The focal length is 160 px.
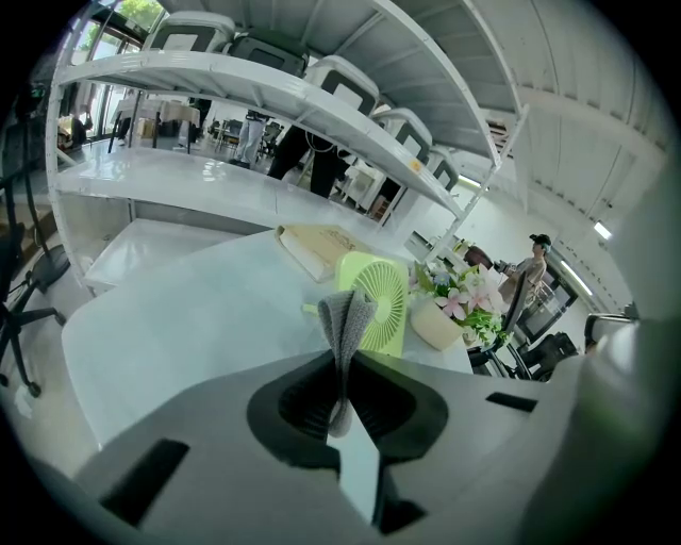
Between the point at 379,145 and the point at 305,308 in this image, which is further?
the point at 379,145

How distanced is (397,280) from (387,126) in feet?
2.423

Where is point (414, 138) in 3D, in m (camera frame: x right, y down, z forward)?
(0.354, -0.635, 0.602)

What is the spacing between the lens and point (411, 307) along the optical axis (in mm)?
400

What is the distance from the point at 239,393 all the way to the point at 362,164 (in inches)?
162.75

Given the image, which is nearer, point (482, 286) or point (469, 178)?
point (482, 286)

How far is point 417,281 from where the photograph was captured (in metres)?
0.375

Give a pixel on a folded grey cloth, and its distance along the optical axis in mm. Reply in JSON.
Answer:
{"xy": [346, 325], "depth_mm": 94}

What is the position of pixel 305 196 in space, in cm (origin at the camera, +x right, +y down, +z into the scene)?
(-20.2, -43.3, 87.1)

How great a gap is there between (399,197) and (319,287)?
1349mm

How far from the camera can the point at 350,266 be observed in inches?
6.65

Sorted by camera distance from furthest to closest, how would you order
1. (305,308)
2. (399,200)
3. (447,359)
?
(399,200)
(447,359)
(305,308)

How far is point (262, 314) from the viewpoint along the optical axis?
20.5cm

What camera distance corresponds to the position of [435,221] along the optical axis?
165.12 inches

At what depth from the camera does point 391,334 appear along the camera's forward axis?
0.700 ft

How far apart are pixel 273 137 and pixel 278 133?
0.589 feet

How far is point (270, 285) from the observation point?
0.822 ft

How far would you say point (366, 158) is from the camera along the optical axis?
3.191 feet

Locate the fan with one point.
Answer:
[375,303]
